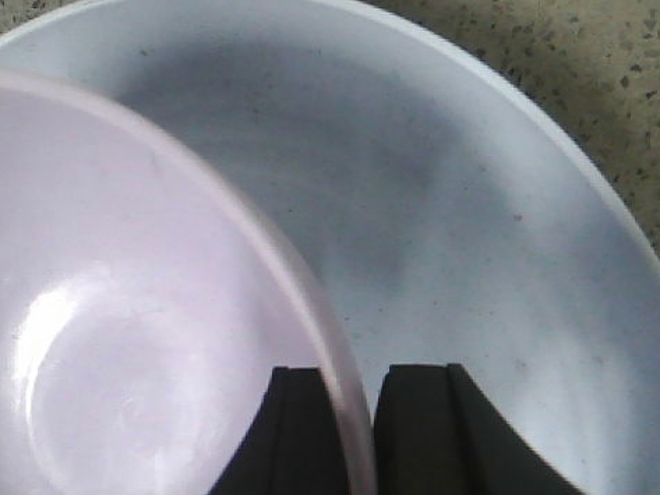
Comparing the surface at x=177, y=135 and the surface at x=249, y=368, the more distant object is the surface at x=177, y=135.
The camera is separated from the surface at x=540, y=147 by 14.2 cm.
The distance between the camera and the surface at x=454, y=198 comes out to 15.7 cm.
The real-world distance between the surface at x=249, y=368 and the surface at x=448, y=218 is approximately 5.6 cm.
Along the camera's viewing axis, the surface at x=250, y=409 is 14.9 cm out.
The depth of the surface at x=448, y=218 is 15.9 cm.
